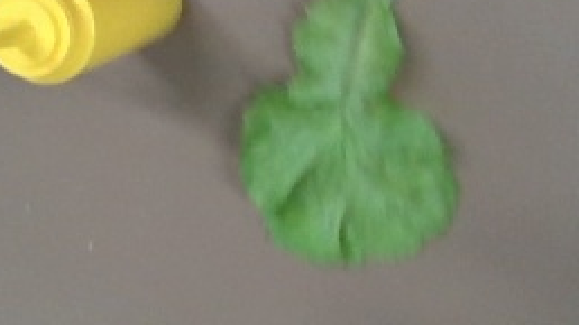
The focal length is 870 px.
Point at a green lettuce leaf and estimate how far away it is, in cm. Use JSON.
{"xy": [351, 182], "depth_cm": 47.8}
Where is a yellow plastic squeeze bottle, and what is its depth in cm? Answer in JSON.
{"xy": [66, 19], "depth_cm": 34.3}
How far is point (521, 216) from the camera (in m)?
0.47
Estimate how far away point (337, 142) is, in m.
0.47
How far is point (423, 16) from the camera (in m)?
0.46
